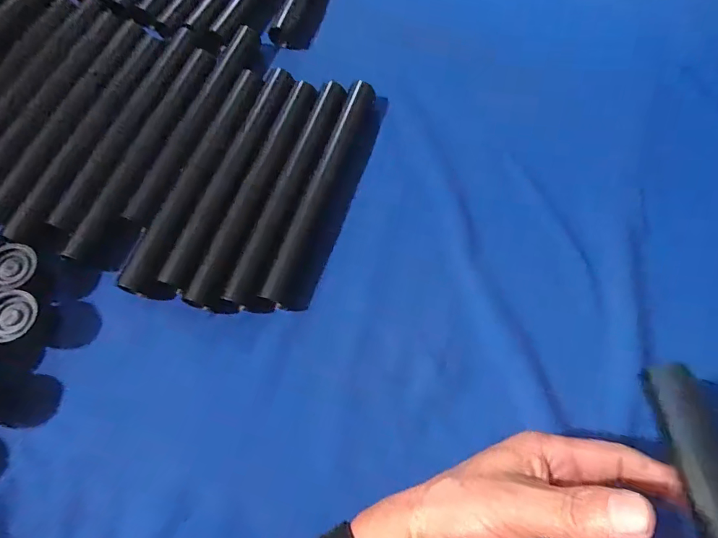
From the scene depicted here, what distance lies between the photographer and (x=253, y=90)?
0.41 m

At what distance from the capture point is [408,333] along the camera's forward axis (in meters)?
0.34

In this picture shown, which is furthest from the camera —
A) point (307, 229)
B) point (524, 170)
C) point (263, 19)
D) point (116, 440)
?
point (263, 19)

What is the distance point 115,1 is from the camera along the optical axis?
428 mm

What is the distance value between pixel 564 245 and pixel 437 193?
0.12m

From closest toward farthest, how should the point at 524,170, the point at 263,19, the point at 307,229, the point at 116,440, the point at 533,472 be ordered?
the point at 533,472
the point at 116,440
the point at 307,229
the point at 524,170
the point at 263,19

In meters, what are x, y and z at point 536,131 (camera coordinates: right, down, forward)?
(0.169, -0.131, 0.420)

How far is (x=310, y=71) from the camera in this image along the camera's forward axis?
0.43m

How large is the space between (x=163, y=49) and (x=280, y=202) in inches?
7.86

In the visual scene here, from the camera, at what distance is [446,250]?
363 millimetres

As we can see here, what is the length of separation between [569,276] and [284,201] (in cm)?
24.0

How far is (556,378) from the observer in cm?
32.8

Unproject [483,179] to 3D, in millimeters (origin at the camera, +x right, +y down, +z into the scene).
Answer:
(110, -79, 391)

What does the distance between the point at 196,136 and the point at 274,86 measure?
3.41 inches

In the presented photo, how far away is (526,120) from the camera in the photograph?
0.42 meters

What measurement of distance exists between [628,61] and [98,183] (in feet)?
1.74

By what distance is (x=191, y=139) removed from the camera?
38.5 cm

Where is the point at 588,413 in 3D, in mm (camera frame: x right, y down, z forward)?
(163, 103, 317)

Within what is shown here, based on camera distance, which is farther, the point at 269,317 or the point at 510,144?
the point at 510,144

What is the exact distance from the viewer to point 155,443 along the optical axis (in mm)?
303

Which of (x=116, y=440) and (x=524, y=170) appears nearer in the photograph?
(x=116, y=440)

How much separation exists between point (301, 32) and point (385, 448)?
41.0 cm
